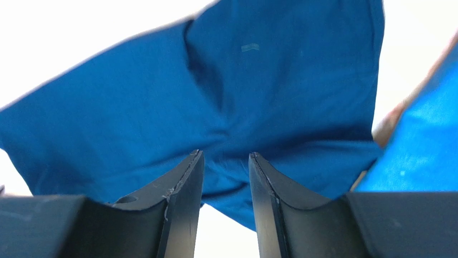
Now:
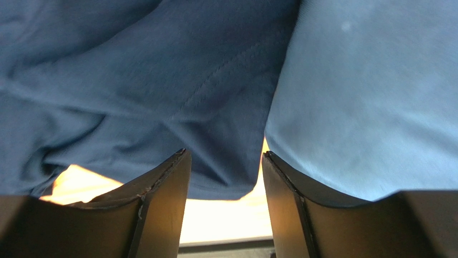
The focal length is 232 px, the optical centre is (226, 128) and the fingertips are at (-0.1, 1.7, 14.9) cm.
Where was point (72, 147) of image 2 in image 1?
[219, 197]
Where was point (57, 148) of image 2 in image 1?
[209, 195]
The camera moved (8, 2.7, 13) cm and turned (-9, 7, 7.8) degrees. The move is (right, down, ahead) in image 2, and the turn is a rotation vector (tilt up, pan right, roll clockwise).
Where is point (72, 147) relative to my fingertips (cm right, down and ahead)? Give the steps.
In image 1: (219, 197)
Lens distortion: small
Without the rotation = (219, 197) rotated by (9, -7, -7.8) degrees = (198, 161)
Parallax in x = 198 − 72 = 126 px
Pixels from centre = 198 − 226 = -28 px
Depth = (focal length × move right − pixels from centre × move ahead) / parallax = (232 × 8 − (-28) × 13) / 126 = (1856 − (-364)) / 126 = 2220 / 126 = 17.6 cm
Right of the camera = (x − centre x) × depth / focal length = (72 − 226) × 17.6 / 232 = -11.7 cm
Down from the camera = (y − centre y) × depth / focal length = (147 − 128) × 17.6 / 232 = 1.4 cm
From the fingertips = (right, down, depth) − fingertips = (-11.7, 1.4, 17.6) − (-0.1, 1.7, 14.9) = (-11.6, -0.3, 2.7) cm
Between the fingers? no
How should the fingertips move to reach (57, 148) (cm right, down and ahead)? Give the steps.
In image 1: (209, 195)
Lens distortion: small
Without the rotation = (209, 195) rotated by (9, -7, -7.8) degrees = (188, 161)
Parallax in x = 188 − 57 = 131 px
Pixels from centre = 188 − 226 = -38 px
Depth = (focal length × move right − pixels from centre × move ahead) / parallax = (232 × 8 − (-38) × 13) / 131 = (1856 − (-494)) / 131 = 2350 / 131 = 17.9 cm
Right of the camera ≈ -13.2 cm
Down from the camera ≈ 1.6 cm
From the fingertips = (right, down, depth) − fingertips = (-13.2, 1.6, 17.9) − (-0.1, 1.7, 14.9) = (-13.1, -0.1, 3.0) cm
Between the fingers? no
